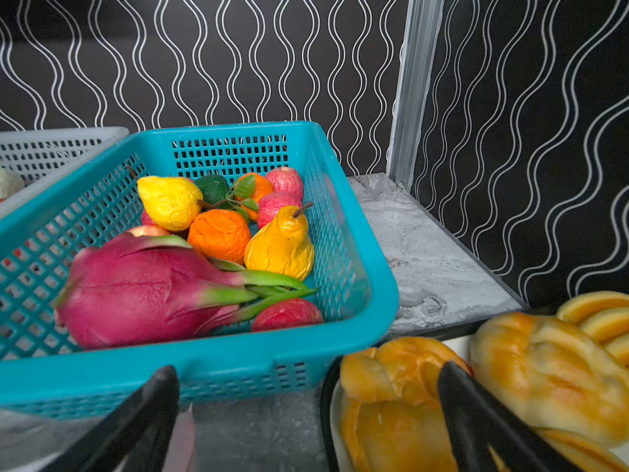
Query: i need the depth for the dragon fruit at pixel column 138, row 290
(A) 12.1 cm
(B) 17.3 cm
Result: (B)
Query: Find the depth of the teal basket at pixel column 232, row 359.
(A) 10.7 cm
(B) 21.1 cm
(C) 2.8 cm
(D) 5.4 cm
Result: (A)
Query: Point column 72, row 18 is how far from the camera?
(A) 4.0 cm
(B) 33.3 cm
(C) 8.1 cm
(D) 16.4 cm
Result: (B)
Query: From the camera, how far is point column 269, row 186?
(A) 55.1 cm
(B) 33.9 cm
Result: (B)
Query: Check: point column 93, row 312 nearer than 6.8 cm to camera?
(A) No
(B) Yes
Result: (A)
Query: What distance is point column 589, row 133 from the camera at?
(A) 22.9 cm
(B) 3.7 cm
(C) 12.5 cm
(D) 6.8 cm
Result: (A)
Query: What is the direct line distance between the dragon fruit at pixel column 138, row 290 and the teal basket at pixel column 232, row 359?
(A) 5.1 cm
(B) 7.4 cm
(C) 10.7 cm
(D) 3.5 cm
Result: (C)
